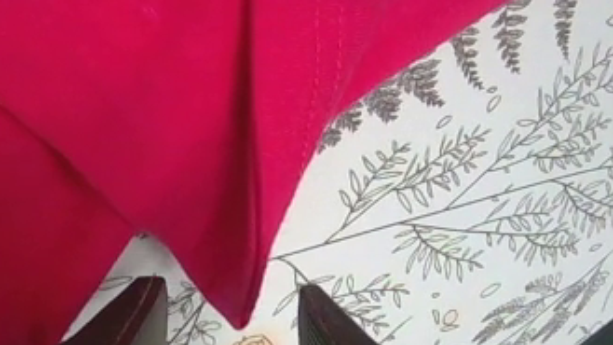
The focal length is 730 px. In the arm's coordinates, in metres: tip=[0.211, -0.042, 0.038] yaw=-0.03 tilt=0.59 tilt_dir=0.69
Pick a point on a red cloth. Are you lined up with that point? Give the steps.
Red cloth: at (54, 6)
Going straight down, the gripper lands at: (209, 275)
Offset right in the picture ≈ -0.026 m
Offset up in the picture ≈ 0.059 m
Picture right, in the arm's axes = (cos(yaw), sin(yaw)) = (cos(-0.03), sin(-0.03)) = (1.000, -0.030)
Picture up, in the arm's axes = (-sin(yaw), cos(yaw)) = (0.030, 1.000)
Move = offset right · picture right + offset up · picture up = -0.026 · (1.000, -0.030) + 0.059 · (0.030, 1.000) = (-0.024, 0.060) m
Goal = tip + move = (0.211, -0.042) + (-0.024, 0.060) = (0.187, 0.018) m
Length of the move = √((-0.024)² + 0.060²) = 0.065 m
Lined up (within 0.02 m)? 0.065 ≥ 0.02, so no
